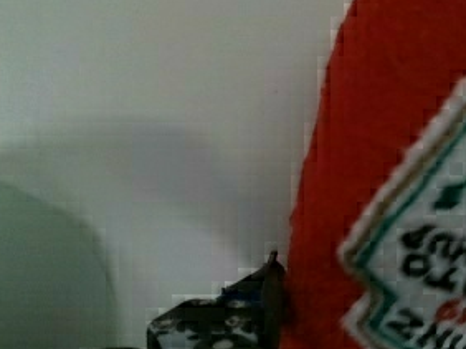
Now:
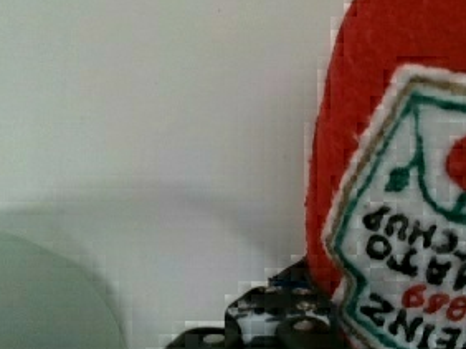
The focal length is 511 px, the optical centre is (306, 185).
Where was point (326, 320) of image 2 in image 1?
on the gripper
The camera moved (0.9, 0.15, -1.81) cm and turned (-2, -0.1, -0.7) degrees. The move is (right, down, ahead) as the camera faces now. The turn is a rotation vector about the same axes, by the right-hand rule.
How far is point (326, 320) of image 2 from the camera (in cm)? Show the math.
Same point in image 1: it moves with the camera, so can't triangulate
Depth by eye ≈ 11.6 cm
